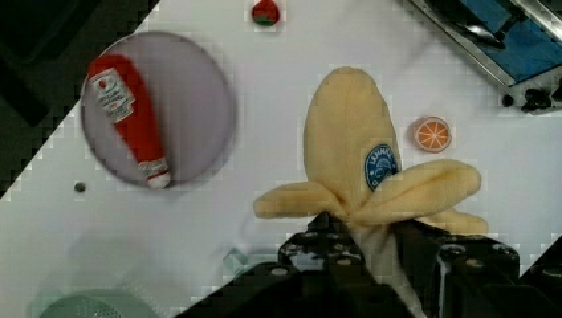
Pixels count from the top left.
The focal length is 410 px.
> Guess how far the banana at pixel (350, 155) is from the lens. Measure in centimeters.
17.5
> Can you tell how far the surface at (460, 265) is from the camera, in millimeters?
117
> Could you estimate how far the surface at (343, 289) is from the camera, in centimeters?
9.1
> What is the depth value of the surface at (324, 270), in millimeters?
110
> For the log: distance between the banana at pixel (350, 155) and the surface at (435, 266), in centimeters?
5.9
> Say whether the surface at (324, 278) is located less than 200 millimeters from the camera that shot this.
yes
